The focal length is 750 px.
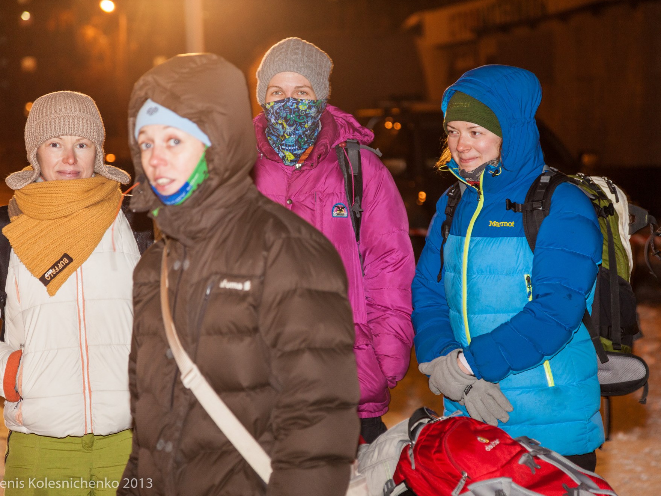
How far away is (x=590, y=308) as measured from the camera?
3.11m

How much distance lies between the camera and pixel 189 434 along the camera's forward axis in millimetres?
2126

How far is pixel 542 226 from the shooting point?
9.68 ft

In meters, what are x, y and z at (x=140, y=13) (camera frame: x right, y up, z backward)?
(-6.97, 8.62, -27.83)

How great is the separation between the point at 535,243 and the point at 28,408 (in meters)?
2.10

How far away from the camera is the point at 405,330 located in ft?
11.0

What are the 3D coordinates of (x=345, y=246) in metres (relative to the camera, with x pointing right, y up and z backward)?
(0.07, 0.01, -3.35)

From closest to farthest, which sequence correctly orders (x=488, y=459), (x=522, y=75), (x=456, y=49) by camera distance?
(x=488, y=459), (x=522, y=75), (x=456, y=49)

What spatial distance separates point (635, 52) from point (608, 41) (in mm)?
816

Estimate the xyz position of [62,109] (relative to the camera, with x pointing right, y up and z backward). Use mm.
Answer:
(-1136, 589, -3213)

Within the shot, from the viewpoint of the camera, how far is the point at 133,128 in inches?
91.5

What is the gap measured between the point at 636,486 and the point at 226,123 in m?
4.14

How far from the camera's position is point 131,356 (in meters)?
2.44

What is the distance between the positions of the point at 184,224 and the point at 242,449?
654mm

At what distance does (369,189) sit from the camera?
344cm

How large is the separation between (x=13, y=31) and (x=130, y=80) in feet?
62.7

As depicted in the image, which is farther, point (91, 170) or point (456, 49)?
point (456, 49)

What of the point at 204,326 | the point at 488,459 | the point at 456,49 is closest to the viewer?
the point at 204,326

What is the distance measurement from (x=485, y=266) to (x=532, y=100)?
2.49ft

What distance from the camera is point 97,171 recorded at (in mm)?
3379

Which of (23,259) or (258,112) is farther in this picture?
(258,112)

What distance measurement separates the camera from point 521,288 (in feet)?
9.89

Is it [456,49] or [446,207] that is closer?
[446,207]
